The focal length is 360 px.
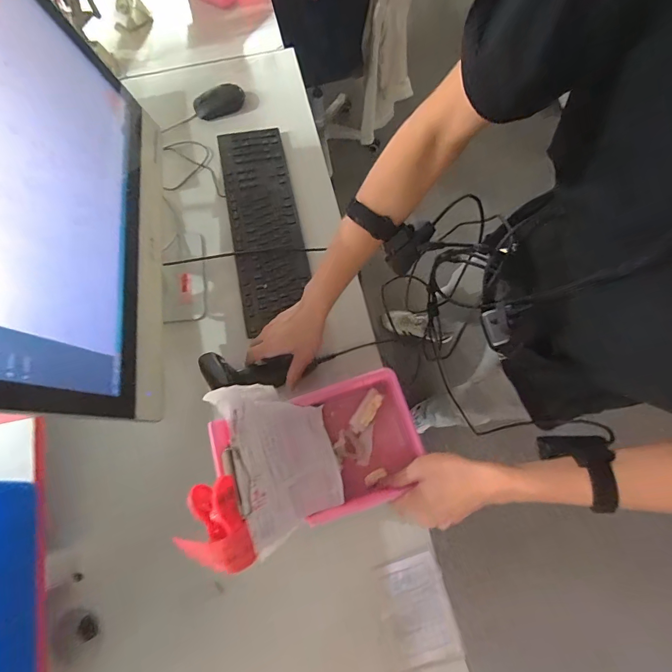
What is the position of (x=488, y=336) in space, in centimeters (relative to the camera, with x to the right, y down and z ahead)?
(20.2, 0.0, 47.8)

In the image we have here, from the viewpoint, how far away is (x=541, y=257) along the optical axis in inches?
17.64

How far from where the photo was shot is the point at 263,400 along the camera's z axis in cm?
44.9

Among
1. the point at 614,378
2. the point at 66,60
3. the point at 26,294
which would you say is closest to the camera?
the point at 26,294

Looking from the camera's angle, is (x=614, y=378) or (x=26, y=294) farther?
(x=614, y=378)

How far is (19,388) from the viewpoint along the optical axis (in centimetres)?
33.4

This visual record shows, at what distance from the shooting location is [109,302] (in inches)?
17.82

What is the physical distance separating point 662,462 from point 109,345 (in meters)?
0.606

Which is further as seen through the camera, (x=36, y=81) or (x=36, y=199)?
(x=36, y=81)

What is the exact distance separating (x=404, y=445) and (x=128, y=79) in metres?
0.971

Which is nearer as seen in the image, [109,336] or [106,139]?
[109,336]

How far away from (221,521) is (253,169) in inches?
25.19

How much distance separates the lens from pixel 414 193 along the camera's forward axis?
417 mm

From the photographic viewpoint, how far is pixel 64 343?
387 millimetres

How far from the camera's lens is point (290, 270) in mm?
638

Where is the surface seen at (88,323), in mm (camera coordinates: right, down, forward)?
(-286, -14, 418)

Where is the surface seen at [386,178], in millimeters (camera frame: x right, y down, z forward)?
(56, -176, 406)

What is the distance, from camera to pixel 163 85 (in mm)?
814

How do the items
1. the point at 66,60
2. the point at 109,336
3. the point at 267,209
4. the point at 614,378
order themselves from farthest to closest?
the point at 267,209
the point at 66,60
the point at 109,336
the point at 614,378

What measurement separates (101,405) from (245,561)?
9.60 inches

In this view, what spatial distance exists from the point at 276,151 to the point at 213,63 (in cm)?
32.2

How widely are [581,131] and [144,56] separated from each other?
938mm

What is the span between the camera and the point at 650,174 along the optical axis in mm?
368
